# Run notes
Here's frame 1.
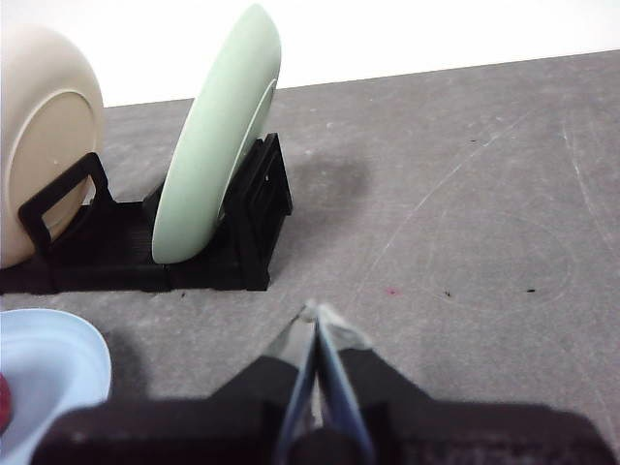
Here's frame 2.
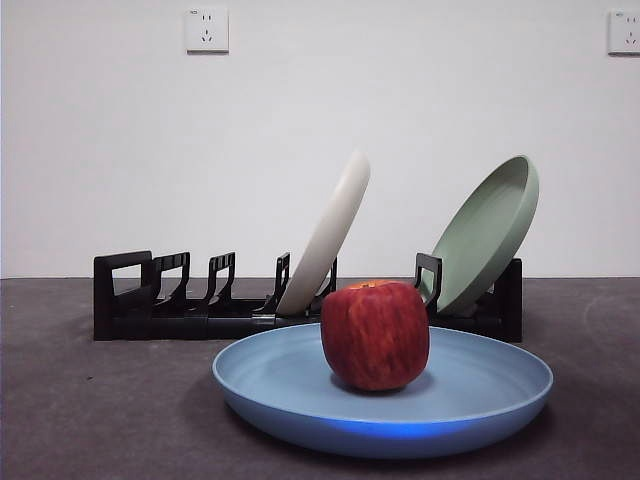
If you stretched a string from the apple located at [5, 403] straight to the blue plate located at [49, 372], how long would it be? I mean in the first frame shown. ~0.033 metres
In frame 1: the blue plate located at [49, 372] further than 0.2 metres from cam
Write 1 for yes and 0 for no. 1
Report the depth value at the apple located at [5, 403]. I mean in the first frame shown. ~0.254 metres
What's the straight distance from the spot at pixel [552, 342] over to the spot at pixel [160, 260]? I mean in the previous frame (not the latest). ~0.248 metres
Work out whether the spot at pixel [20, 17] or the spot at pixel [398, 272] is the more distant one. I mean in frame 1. the spot at pixel [20, 17]
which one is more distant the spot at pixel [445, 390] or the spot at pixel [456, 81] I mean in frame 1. the spot at pixel [456, 81]
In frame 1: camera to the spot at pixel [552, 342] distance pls ~0.252 metres
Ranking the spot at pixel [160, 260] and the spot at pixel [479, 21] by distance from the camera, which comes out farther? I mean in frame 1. the spot at pixel [479, 21]
